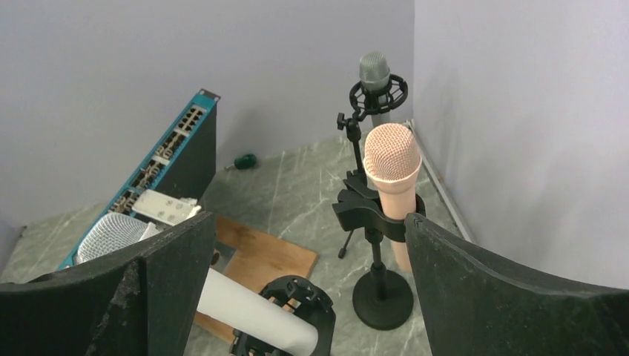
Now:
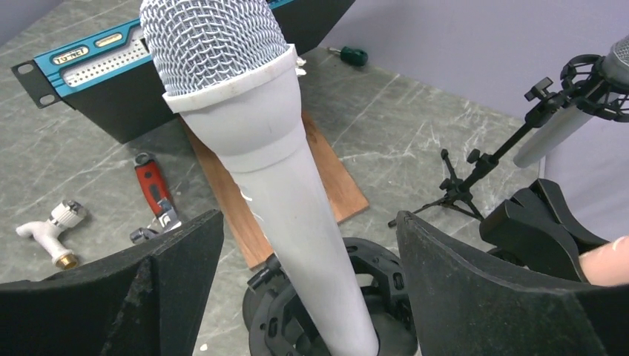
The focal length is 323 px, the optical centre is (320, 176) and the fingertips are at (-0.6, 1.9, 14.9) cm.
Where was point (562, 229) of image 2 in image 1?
[366, 199]
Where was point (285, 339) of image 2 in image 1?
out of view
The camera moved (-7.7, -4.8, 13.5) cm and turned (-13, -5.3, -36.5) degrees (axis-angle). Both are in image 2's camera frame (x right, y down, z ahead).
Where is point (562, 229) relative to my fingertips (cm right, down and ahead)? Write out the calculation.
In image 1: (366, 199)
Lens distortion: small
Corrected for the turn = (366, 199) rotated by (13, 5.3, 36.5) degrees = (395, 163)
Disparity in x = 395 - 562 = -167 px
Pixels from centre = 395 - 320 = 75 px
Depth = (focal length · move right - pixels from centre · move ahead) / disparity = (323 · (-7.7) - 75 · 13.5) / (-167) = (-2487.1 - 1012.5) / (-167) = -3499.6 / (-167) = 21.0 cm
Right of the camera ≈ 16.0 cm
Down from the camera ≈ 3.5 cm
From the fingertips = (right, down, depth) - fingertips = (16.0, 3.5, 21.0) - (-0.6, 1.9, 14.9) = (16.6, 1.6, 6.1) cm
Between the fingers? no
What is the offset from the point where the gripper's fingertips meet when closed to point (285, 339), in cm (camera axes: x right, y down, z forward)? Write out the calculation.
In image 1: out of view, so can't triangulate
Depth by eye ≈ 18.2 cm
Right of the camera = (x - centre x) · depth / focal length = (285 - 320) · 18.2 / 323 = -2.0 cm
Down from the camera = (y - centre y) · depth / focal length = (339 - 176) · 18.2 / 323 = 9.2 cm
From the fingertips = (right, down, depth) - fingertips = (-2.0, 9.2, 18.2) - (-0.6, 1.9, 14.9) = (-1.4, 7.3, 3.3) cm
Between the fingers? no
